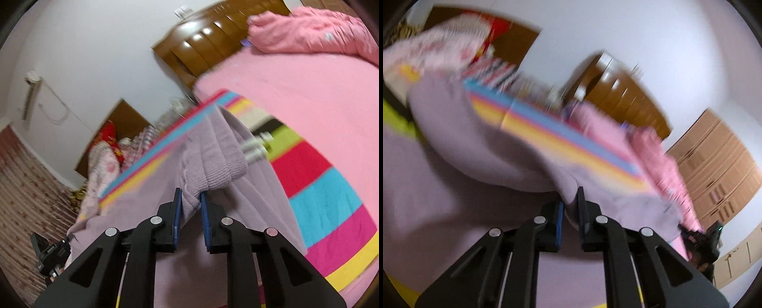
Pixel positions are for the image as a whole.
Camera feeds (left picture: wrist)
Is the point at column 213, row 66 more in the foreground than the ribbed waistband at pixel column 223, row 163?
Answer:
No.
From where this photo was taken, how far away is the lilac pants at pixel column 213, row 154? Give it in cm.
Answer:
12.6 cm.
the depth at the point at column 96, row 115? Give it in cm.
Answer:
148.5 cm.
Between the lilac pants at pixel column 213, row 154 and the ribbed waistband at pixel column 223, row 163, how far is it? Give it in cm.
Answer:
1.4 cm.
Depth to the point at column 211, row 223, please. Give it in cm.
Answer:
8.0 cm.
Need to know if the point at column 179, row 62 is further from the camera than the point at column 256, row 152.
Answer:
Yes.
